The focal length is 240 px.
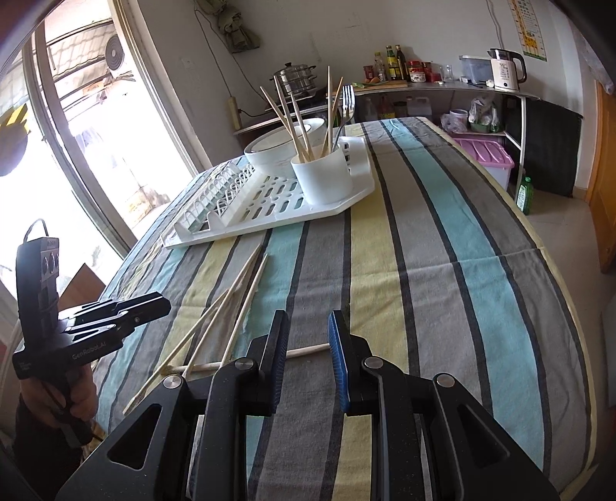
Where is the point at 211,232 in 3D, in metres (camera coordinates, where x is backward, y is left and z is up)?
(-0.349, 0.147, 0.041)

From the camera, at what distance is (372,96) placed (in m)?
1.167

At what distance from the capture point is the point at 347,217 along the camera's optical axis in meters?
0.281

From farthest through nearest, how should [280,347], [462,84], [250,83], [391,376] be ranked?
[250,83]
[462,84]
[280,347]
[391,376]

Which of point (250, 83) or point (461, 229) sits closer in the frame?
point (461, 229)

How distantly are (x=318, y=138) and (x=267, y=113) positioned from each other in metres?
1.356

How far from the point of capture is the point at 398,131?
451mm

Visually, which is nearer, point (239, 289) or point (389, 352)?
point (389, 352)

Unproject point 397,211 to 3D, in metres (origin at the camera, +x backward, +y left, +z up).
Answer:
(-0.261, -0.107, 0.055)

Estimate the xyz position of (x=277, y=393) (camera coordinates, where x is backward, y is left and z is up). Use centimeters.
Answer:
(-7.5, 1.0, -4.8)

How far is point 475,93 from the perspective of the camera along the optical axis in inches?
35.45

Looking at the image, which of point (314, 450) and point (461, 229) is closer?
point (314, 450)

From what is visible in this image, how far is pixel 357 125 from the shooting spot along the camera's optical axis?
0.552 m

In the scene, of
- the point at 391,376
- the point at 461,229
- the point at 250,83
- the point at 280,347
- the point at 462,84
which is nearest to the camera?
the point at 391,376

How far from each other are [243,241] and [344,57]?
1585 mm

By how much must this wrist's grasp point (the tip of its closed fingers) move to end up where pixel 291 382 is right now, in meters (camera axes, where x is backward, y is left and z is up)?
(-0.032, 0.012, -0.056)

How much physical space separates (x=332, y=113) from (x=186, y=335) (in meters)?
0.321

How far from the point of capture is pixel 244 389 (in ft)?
0.227

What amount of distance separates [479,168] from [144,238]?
2.342 ft

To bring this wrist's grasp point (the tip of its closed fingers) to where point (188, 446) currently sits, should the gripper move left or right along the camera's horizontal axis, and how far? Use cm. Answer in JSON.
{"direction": "left", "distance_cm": 3.9}

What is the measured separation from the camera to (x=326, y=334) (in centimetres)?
18.2

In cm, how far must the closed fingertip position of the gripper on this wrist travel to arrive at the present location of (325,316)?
6.8

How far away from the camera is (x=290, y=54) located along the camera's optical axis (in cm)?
120.8

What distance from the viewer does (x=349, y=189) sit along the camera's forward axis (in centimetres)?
28.8

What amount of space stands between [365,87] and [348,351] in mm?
1267

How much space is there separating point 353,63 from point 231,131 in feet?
3.078

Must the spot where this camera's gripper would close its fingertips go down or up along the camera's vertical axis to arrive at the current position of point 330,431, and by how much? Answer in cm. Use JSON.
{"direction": "down", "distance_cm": 7.8}
